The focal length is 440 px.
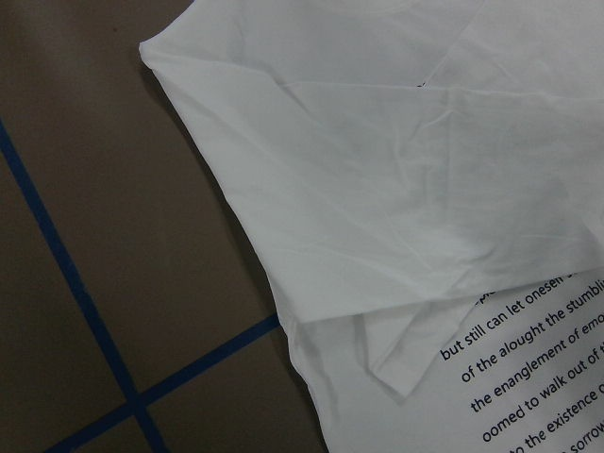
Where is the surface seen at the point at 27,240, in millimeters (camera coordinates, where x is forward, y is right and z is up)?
(334, -210, -8)

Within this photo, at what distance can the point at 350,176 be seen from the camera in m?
0.369

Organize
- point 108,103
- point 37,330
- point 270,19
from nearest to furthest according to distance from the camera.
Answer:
point 37,330, point 108,103, point 270,19

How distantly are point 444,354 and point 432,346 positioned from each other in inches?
0.45

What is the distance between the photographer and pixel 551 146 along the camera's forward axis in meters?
0.397

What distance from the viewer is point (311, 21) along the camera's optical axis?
40.2 cm

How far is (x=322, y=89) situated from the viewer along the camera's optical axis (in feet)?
1.266

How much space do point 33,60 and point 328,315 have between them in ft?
1.063

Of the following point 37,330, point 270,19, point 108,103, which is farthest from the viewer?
point 270,19

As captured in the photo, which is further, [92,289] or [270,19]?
[270,19]

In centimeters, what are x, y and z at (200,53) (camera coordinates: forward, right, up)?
(38.4, -8.9, 15.4)

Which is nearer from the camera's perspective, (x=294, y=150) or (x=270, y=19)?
(x=294, y=150)

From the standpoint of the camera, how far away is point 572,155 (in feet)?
1.302

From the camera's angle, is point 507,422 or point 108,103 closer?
point 507,422

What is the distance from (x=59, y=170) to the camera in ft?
1.145

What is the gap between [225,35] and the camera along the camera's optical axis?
0.390 meters

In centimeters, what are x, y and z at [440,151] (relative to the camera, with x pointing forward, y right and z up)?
(38.5, 12.1, 6.8)

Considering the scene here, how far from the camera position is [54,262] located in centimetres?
33.3

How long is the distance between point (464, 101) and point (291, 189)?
182mm

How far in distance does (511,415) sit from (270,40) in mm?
370

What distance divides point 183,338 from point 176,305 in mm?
25

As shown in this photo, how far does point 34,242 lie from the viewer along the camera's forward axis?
0.335 m

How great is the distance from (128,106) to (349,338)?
0.262m
